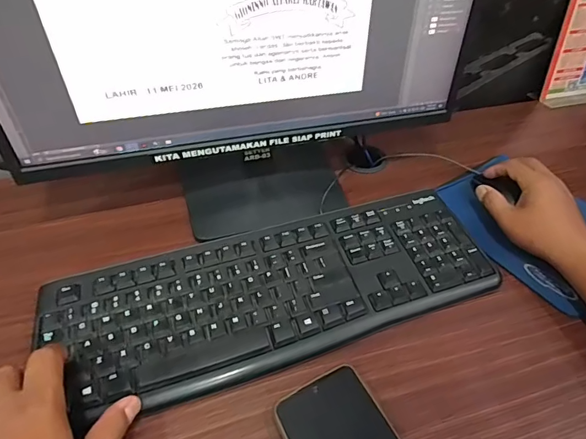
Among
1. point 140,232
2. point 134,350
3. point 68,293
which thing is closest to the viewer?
point 134,350

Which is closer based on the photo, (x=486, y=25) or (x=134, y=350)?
(x=134, y=350)

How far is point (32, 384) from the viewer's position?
0.309 meters

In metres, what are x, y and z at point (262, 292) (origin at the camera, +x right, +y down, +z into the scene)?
(-0.028, 0.069, 0.420)

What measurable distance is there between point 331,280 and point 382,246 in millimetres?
72

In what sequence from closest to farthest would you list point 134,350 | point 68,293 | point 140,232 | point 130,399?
point 130,399 < point 134,350 < point 68,293 < point 140,232

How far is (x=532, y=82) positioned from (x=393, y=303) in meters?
0.548

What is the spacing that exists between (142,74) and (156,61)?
0.060ft

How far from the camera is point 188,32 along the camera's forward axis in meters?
0.388

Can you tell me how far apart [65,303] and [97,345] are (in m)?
0.059

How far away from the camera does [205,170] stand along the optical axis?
1.780ft

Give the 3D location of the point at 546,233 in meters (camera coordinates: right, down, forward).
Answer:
(0.261, 0.014, 0.420)

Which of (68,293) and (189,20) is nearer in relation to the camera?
(189,20)

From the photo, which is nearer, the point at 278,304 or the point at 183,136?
the point at 278,304

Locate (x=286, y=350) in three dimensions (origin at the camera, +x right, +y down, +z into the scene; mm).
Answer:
(-4, 115, 387)

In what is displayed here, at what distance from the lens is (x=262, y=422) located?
35.2 centimetres

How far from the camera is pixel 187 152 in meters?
0.472

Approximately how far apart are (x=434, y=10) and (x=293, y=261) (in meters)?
0.306

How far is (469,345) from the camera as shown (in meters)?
0.396

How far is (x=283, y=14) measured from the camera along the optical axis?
395 mm

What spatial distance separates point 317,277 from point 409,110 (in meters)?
0.239

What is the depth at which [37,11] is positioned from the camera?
1.141 feet

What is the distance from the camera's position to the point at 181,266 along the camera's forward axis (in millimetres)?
442
